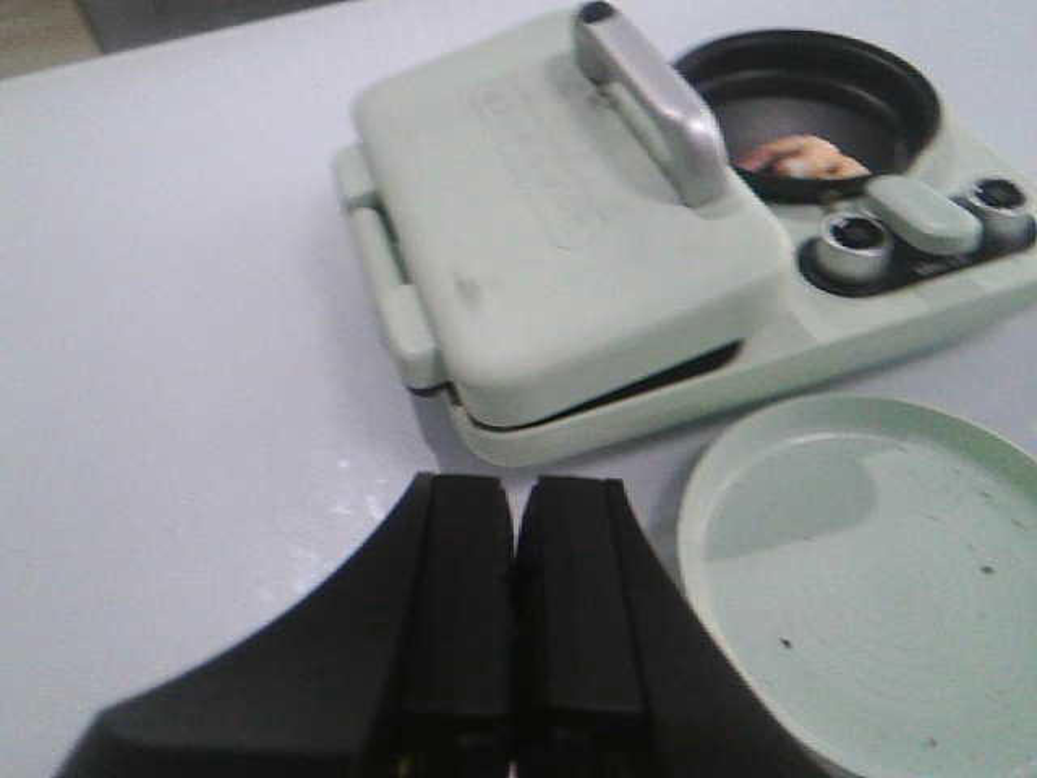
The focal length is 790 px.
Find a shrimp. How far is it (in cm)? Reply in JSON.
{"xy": [798, 154], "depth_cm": 47.1}
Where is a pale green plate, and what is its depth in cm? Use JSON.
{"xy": [859, 534], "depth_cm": 37.2}
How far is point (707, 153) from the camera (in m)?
0.351
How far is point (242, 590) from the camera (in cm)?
38.3
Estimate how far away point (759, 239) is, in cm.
34.8
